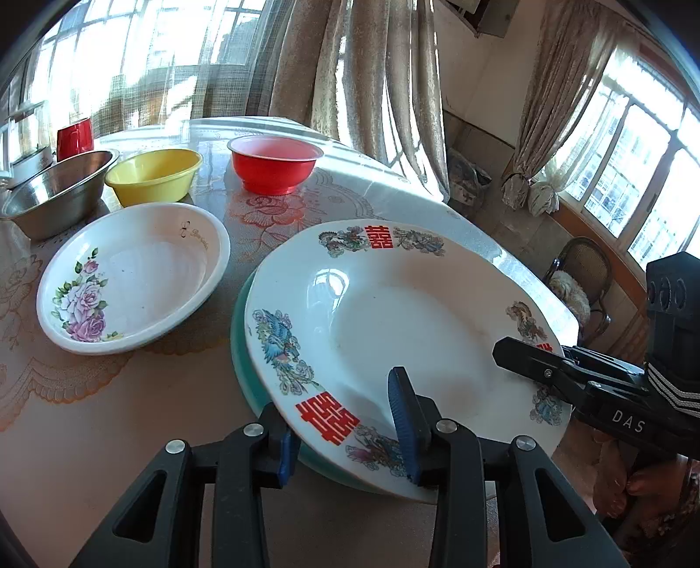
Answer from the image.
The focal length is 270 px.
- Estimate the camera's range to the spot at pixel [258, 301]. Use inches.
- 4.8 inches
- From the camera, how far is the white rose-pattern dish at [131, 275], in inches?
- 5.8 inches
- How far apart, point to point, are the red bowl at [276, 161] and the yellow bowl at [153, 174], in inches?
- 6.5 inches
- How distant is the teal plate at [239, 349] from the spot at pixel [267, 152], in inches?
- 11.4 inches
